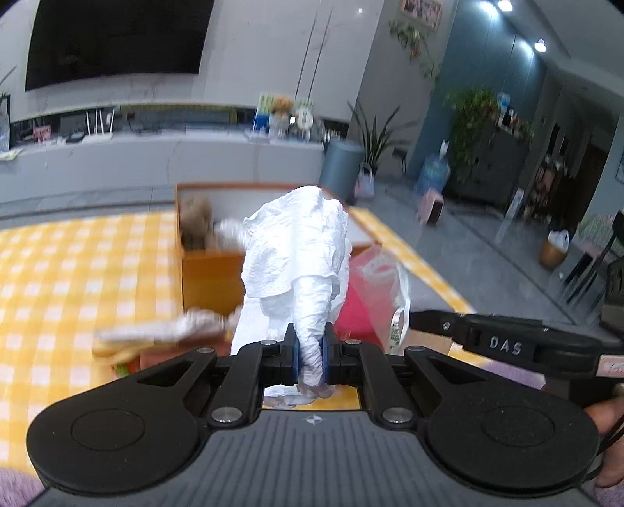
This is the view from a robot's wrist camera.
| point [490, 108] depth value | 2077 mm. |
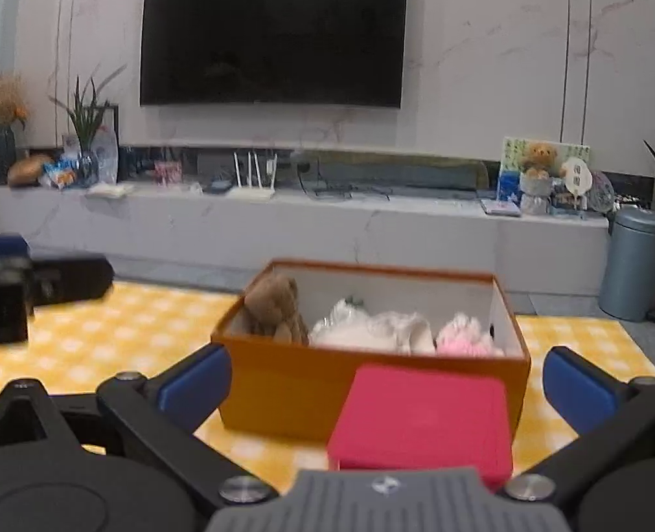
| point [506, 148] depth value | 1889 mm. |
